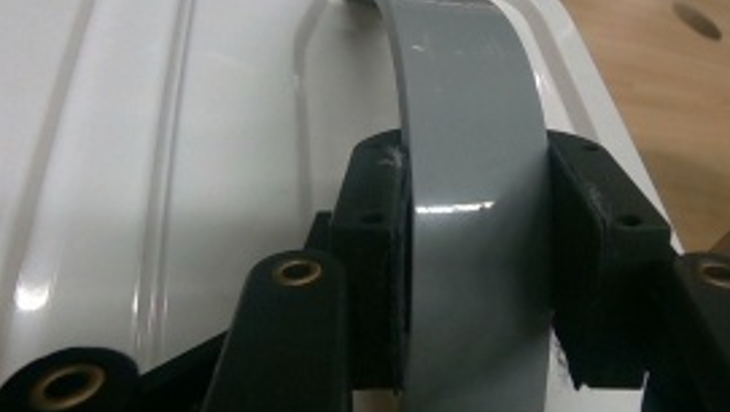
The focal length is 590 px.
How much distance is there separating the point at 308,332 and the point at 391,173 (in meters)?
0.036

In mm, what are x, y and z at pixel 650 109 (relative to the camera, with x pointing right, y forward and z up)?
(167, 324, 56)

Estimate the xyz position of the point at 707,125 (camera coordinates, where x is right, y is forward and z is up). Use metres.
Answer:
(0.209, 0.336, 0.049)

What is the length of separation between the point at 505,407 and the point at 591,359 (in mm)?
22

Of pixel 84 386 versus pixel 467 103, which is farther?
pixel 467 103

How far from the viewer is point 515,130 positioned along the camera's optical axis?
9.9 centimetres

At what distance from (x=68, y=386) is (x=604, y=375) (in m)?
0.067

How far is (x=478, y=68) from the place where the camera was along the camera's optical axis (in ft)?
0.354

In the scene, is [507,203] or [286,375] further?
[507,203]

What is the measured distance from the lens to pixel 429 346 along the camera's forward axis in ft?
0.303

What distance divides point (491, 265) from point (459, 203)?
0.036ft

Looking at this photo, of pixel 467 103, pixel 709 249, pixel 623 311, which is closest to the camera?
pixel 623 311

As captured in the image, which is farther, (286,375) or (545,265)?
(545,265)

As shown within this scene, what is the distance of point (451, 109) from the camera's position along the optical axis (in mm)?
99

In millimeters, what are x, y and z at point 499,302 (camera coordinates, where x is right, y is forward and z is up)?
(22, 93, -15)

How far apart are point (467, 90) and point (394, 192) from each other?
0.089 ft

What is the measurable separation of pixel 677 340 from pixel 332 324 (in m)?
0.040

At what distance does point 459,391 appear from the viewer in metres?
0.095

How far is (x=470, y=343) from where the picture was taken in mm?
93

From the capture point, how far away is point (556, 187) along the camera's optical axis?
0.092 meters

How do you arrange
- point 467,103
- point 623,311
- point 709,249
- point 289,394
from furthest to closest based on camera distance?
point 709,249
point 467,103
point 623,311
point 289,394

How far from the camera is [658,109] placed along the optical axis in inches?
12.89

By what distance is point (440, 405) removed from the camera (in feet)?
0.313
